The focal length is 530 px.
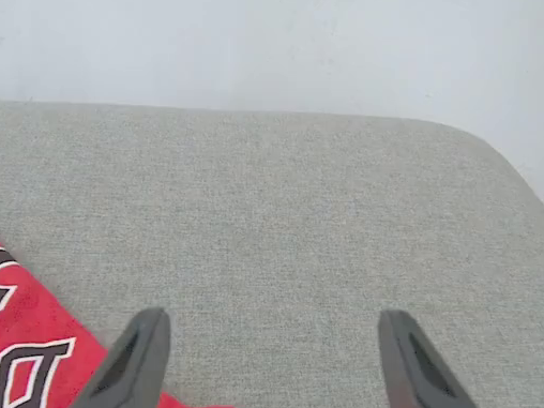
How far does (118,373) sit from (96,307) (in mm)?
177

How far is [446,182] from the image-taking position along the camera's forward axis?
39.6 cm

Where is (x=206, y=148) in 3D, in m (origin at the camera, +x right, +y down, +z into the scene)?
(-0.047, -0.039, 0.396)

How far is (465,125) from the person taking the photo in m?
0.633

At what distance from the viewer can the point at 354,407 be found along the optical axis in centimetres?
22.5

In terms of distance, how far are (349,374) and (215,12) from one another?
0.422 meters

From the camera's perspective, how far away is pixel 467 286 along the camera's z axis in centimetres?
30.1

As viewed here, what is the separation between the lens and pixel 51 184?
0.336 meters

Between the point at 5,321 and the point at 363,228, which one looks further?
the point at 363,228

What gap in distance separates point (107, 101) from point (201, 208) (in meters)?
0.320

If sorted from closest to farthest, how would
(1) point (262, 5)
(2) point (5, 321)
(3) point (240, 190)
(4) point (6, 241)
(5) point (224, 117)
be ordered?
(2) point (5, 321)
(4) point (6, 241)
(3) point (240, 190)
(5) point (224, 117)
(1) point (262, 5)

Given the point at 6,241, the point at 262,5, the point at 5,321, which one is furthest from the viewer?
the point at 262,5

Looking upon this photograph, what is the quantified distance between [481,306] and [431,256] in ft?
0.145

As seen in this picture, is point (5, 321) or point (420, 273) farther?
point (420, 273)

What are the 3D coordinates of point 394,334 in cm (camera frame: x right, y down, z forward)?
(2.4, 2.5, 10.0)

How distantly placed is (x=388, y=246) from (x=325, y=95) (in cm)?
32.3

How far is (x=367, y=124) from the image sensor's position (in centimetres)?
47.2

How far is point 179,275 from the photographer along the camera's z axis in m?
0.279

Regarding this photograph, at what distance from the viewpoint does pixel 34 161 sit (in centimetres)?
35.9

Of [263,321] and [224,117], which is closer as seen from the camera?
[263,321]

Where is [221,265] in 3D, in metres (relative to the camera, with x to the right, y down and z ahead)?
(-0.028, 0.033, 0.288)

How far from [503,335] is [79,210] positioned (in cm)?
25.1

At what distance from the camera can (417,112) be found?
2.050 feet
